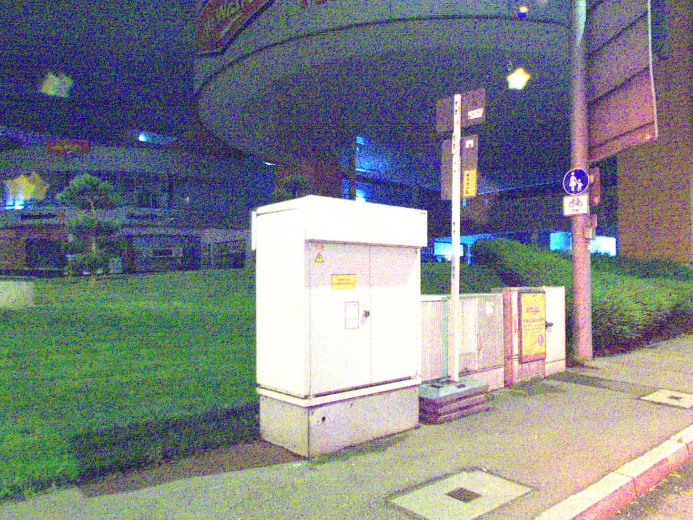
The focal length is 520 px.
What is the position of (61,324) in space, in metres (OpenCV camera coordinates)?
(-3.40, 0.75, 6.36)

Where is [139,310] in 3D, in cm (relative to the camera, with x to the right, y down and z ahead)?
(-309, 73, 793)

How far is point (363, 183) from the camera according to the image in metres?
65.0

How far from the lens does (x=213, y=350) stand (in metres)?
6.47

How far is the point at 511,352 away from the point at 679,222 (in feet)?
72.2

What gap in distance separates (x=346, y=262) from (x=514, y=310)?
3.19 m

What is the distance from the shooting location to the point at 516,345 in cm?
647

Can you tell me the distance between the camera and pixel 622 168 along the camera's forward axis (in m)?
25.7

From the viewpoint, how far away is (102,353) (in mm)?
5760

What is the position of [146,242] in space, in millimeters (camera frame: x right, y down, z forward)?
(-25020, -2070, 66451)

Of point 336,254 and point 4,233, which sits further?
point 4,233

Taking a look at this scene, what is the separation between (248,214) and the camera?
54.0m

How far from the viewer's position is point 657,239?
80.0 ft

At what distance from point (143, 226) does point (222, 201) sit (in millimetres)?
9771

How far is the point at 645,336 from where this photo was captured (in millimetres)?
10433

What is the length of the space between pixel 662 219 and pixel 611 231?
108 feet

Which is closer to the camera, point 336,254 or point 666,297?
point 336,254

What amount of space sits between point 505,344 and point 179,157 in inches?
1912

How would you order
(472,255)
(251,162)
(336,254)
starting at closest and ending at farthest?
(336,254)
(472,255)
(251,162)

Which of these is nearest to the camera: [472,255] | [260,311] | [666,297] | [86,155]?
[260,311]

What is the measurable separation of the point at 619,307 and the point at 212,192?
5879cm

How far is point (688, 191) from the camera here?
2346cm

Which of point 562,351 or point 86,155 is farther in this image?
point 86,155
